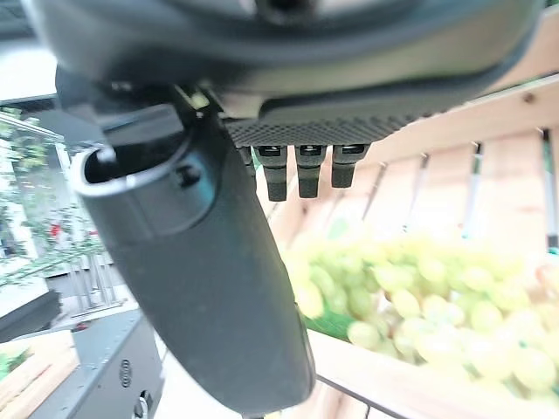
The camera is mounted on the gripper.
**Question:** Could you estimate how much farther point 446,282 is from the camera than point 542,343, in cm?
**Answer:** 4.3 cm

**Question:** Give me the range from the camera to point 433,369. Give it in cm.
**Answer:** 10.3 cm

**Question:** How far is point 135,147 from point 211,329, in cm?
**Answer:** 4.6 cm

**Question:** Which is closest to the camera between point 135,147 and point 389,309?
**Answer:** point 135,147

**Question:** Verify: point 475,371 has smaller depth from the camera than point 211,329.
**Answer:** no

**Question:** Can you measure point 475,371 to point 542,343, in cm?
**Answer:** 2.6 cm

